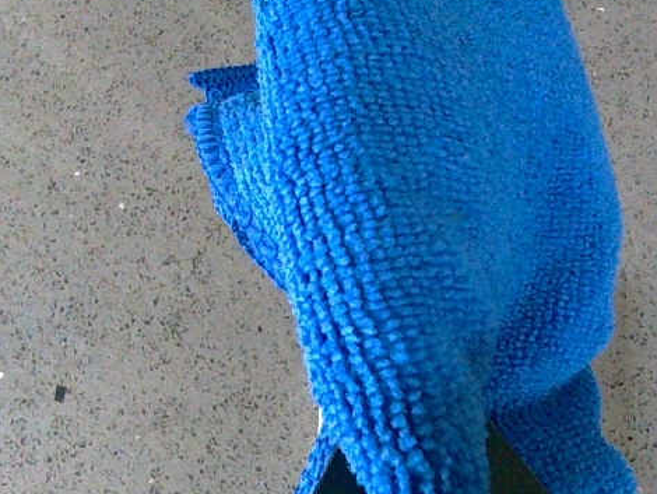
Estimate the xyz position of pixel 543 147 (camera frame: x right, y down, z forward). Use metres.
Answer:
(0.052, -0.024, 0.134)

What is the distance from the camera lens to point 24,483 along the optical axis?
0.260 m

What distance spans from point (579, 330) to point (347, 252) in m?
0.073

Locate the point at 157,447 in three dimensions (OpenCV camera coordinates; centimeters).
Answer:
(-7.8, 9.1, 25.3)

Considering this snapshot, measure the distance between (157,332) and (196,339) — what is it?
0.020 m

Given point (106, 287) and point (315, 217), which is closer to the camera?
point (315, 217)

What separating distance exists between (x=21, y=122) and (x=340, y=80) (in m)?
0.288

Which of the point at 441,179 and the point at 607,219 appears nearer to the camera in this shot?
the point at 441,179

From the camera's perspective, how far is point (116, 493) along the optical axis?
0.251 metres

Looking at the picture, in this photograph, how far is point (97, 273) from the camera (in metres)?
0.281

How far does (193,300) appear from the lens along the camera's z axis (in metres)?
0.268

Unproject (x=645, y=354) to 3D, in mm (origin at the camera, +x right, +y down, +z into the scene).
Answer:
(134, 45, 227)

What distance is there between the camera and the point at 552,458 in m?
0.106

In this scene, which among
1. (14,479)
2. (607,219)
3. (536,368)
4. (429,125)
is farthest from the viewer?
(14,479)

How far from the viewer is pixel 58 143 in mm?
304

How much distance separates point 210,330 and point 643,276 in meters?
0.196

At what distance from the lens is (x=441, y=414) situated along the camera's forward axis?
0.211ft

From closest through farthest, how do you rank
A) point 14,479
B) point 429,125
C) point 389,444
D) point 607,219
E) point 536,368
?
1. point 389,444
2. point 429,125
3. point 536,368
4. point 607,219
5. point 14,479

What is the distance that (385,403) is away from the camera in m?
0.064

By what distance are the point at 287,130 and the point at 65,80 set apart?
28.0 cm

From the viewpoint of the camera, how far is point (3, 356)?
27.9 centimetres

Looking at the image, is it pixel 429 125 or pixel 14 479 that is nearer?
pixel 429 125

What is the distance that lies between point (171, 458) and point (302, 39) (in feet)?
0.717
